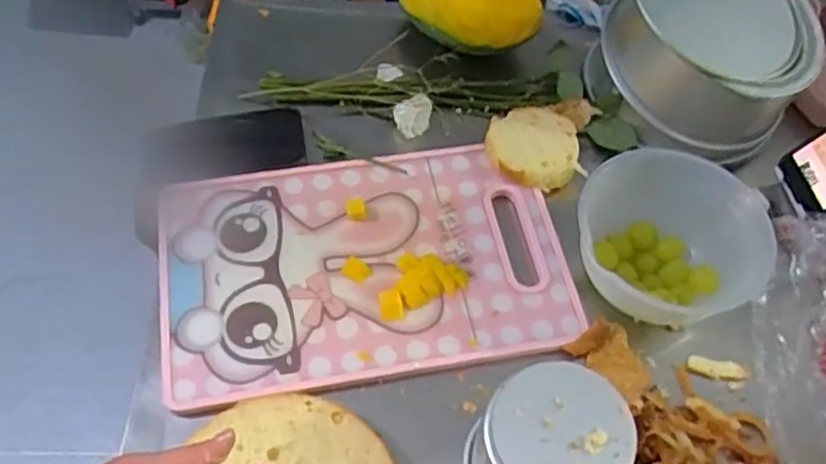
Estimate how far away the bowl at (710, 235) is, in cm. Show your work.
Opposite edges: (579, 242), (776, 242)
Physical size ≈ 17.4 cm
Size in pixels = 776 - 579 = 197 px
Focal length ≈ 720 px
Depth = focal length · physical size / size in pixels = 720 · 17.4 / 197 = 63.6 cm
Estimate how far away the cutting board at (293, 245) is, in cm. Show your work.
Opposite edges: (160, 302), (558, 234)
Physical size ≈ 36.5 cm
Size in pixels = √((558 - 160)² + (302 - 234)²) = 404 px
Depth = focal length · physical size / size in pixels = 720 · 36.5 / 404 = 65.0 cm
